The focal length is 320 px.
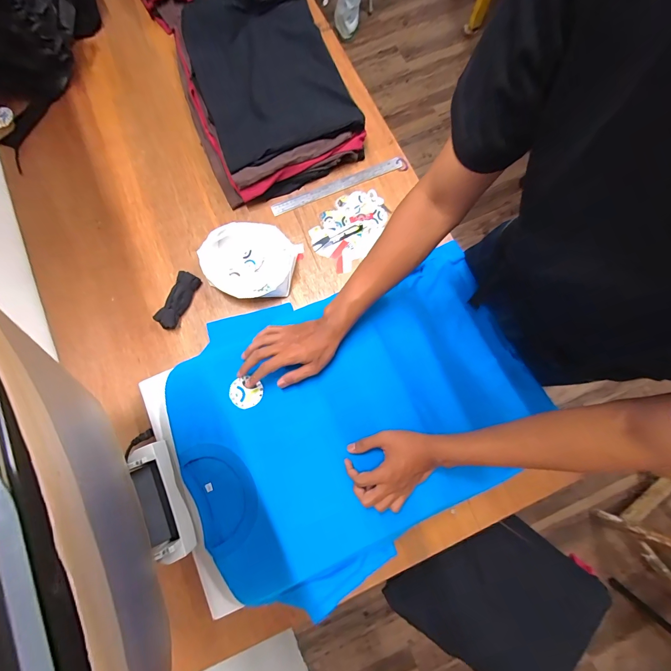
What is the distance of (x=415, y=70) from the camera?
6.042 feet

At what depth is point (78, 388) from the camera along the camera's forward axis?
46.1 cm

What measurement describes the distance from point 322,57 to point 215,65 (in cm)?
26.7

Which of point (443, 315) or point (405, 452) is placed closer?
point (405, 452)

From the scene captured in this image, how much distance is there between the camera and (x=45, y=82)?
76.5 cm

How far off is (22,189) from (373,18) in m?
2.130

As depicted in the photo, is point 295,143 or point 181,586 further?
point 295,143

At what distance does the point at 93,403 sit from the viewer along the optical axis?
476mm

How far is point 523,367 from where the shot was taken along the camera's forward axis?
64.0 cm

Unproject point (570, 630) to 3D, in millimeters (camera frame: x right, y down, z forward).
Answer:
(538, 675, 716)

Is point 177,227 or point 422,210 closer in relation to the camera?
point 422,210

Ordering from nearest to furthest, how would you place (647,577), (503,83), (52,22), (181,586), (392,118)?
(503,83), (181,586), (52,22), (647,577), (392,118)

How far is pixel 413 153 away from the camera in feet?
5.398

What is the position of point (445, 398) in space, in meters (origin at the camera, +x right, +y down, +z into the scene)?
(0.219, 0.125, 0.630)

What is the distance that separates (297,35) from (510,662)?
159.4cm

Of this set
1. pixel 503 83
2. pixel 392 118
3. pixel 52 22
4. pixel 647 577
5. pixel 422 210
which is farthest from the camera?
pixel 392 118

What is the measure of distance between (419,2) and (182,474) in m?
2.806

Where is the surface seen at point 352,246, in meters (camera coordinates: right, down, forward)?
(0.039, -0.203, 0.719)

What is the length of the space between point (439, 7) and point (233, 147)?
7.391ft

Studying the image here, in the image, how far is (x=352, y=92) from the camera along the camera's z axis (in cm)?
83.1

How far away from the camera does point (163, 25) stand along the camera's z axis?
2.723ft

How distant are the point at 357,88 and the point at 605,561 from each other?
6.209ft

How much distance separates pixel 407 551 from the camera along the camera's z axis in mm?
594
